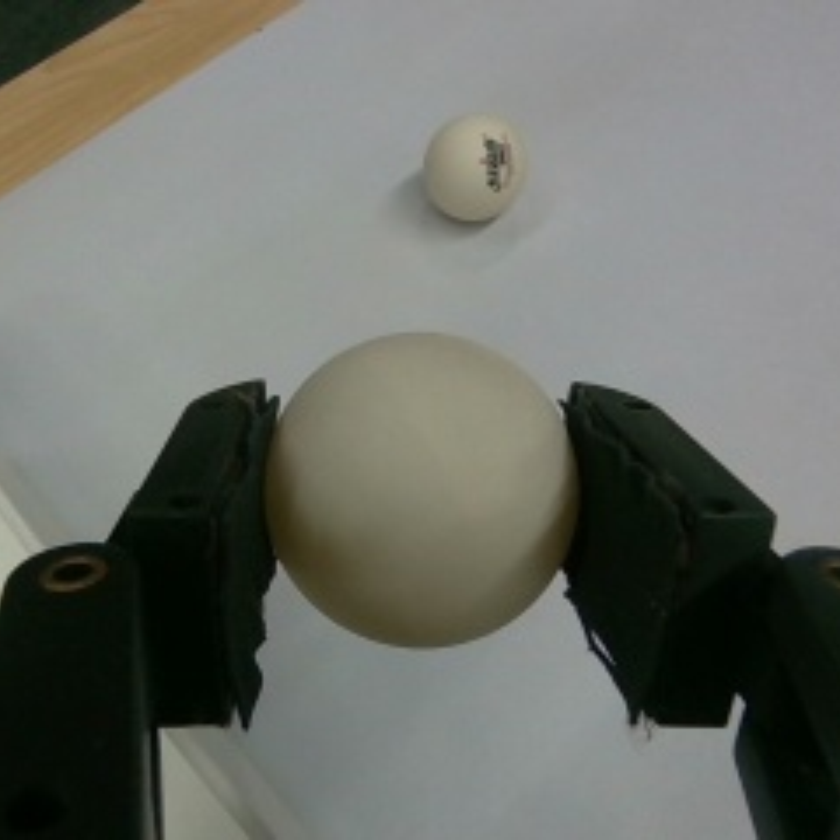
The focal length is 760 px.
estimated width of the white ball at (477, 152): 3.8cm
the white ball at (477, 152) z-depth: 28.1cm
